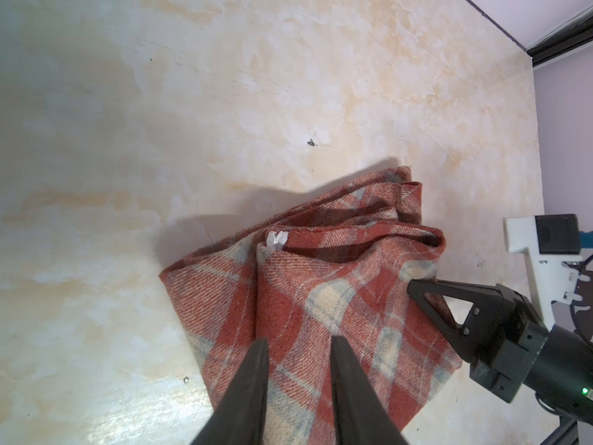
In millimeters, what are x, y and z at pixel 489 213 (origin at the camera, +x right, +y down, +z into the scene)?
(313, -13, 400)

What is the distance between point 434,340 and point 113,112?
0.345 m

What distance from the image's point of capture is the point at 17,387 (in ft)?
0.459

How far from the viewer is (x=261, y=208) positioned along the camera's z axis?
8.37 inches

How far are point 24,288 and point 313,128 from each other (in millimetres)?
233

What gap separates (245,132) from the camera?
0.209 m

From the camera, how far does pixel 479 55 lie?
1.361 ft

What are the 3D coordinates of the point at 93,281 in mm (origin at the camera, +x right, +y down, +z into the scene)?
(-127, 34, 157)

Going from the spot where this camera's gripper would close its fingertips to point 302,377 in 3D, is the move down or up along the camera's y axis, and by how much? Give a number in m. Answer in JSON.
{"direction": "down", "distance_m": 0.061}

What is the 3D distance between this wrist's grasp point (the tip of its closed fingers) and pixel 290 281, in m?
0.092

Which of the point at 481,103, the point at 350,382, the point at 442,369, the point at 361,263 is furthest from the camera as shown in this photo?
the point at 481,103

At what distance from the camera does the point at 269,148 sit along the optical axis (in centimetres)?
21.8

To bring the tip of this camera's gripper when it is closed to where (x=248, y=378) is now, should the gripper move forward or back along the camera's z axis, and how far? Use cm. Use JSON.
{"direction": "back", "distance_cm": 2.3}

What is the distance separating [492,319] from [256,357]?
24.3cm

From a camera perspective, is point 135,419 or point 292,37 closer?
point 135,419

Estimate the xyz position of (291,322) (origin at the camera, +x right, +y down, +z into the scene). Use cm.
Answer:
(-0.4, 7.0, 18.9)

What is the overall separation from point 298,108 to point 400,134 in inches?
5.69

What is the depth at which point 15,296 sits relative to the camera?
0.140m

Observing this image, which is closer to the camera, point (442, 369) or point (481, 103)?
point (442, 369)

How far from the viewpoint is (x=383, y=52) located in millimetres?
297

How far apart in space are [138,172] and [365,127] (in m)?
0.225

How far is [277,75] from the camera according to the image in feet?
0.740

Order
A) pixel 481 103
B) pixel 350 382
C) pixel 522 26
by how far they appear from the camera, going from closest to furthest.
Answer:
pixel 350 382
pixel 481 103
pixel 522 26

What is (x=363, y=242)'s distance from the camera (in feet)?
0.788

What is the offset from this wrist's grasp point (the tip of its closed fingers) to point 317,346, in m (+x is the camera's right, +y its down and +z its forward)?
(0.018, 0.045, 0.105)

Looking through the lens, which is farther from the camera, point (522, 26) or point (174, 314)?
point (522, 26)

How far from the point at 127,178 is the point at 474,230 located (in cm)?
44.0
